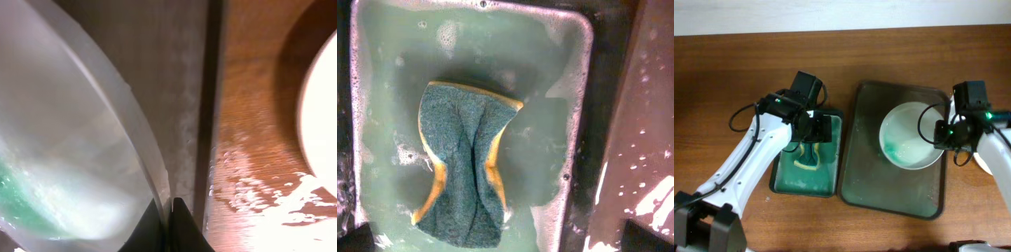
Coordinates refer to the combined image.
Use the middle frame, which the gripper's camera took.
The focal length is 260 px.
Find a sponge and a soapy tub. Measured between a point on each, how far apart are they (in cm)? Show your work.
Sponge: at (463, 163), depth: about 18.4 cm
Soapy tub: at (589, 47), depth: about 19.7 cm
Offset in the image plane: about 12.9 cm
Depth offset = 19.7 - 18.4 = 1.3 cm
Distance = sqrt(offset in the image plane^2 + depth offset^2) = sqrt(12.9^2 + 1.3^2) = 13.0 cm
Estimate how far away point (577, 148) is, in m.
0.213
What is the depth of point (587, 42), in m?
0.196
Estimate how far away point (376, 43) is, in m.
0.182
